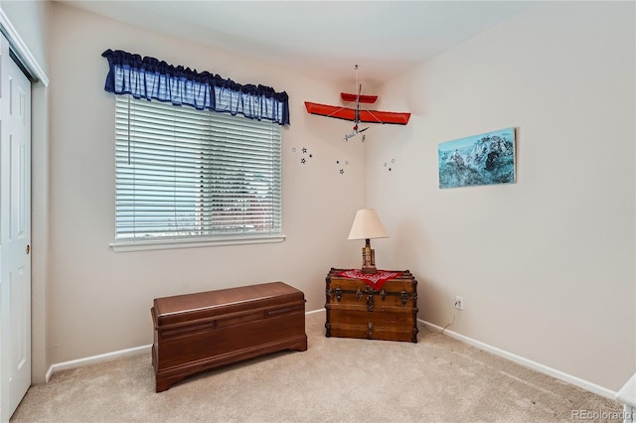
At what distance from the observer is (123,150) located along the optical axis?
8.27ft

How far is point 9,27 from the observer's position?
1.57 meters

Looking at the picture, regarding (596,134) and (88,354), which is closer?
(596,134)

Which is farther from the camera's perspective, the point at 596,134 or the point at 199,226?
the point at 199,226

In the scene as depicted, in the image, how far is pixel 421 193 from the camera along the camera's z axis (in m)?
3.21

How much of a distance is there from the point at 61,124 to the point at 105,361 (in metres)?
1.83

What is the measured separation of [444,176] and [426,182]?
0.74 ft

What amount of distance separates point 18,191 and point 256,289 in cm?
172

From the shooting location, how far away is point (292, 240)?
339 cm

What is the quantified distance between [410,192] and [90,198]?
2.89m

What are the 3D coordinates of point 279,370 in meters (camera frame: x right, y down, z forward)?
(-0.28, 1.18, 2.29)

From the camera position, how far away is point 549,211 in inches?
88.7

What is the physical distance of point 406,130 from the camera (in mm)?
3359

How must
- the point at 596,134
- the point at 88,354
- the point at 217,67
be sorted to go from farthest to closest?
the point at 217,67
the point at 88,354
the point at 596,134

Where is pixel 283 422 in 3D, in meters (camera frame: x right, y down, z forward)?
(-0.19, 1.17, 1.73)

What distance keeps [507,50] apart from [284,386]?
3.04 m

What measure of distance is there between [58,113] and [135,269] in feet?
4.25

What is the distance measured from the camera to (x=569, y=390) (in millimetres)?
2035

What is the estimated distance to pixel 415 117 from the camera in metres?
3.26

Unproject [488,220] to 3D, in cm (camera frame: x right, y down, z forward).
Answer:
(144, 8, 263)

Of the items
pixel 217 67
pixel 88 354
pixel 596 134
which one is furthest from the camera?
pixel 217 67

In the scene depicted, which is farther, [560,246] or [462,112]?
[462,112]

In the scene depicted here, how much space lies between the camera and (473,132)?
2725 millimetres
